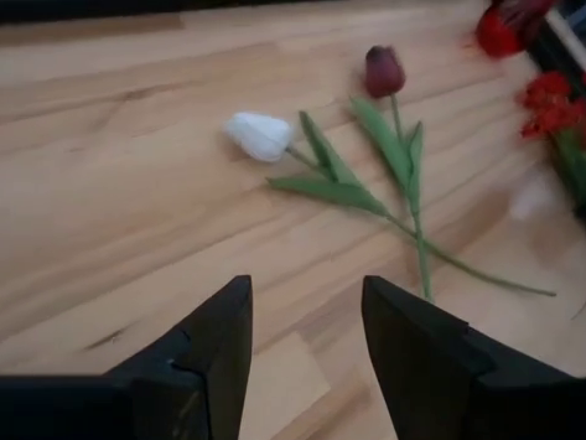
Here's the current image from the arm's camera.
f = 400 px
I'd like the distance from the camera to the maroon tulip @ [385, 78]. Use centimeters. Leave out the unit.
36.2
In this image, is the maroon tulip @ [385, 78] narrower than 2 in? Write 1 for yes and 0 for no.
1
